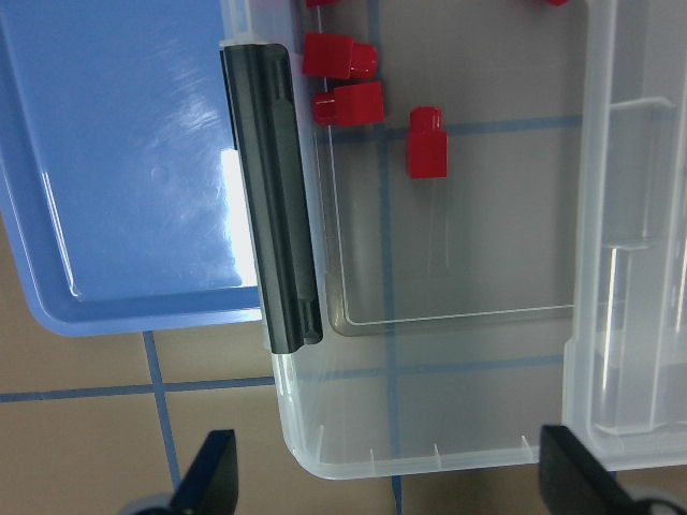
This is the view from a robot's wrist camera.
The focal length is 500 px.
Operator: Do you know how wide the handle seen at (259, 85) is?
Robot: 31mm
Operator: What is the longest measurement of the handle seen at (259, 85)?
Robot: 173mm
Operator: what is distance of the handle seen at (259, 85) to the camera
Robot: 260mm
